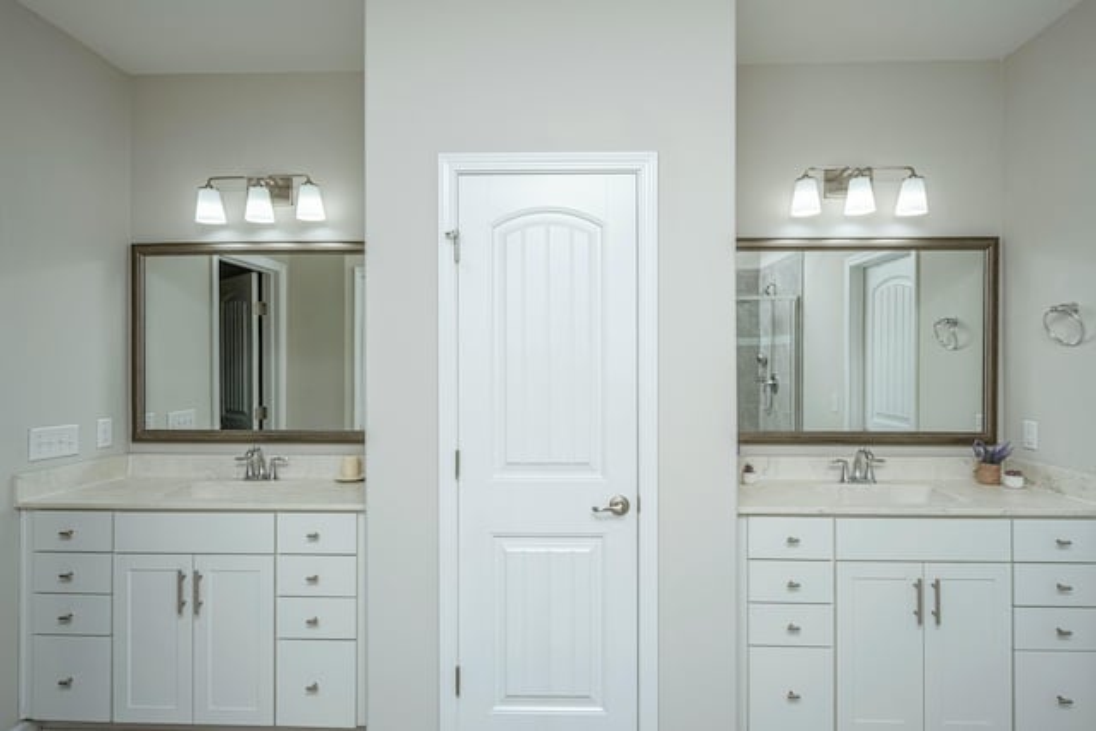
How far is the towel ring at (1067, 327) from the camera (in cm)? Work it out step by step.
Edges: (1064, 302), (1064, 346)
Physical span ≈ 17.3 cm
Span in pixels = 346 − 302 = 44 px
Focal length ≈ 650 px
Distance from the camera = focal length × physical span / span in pixels = 650 × 17.3 / 44 = 255.6 cm
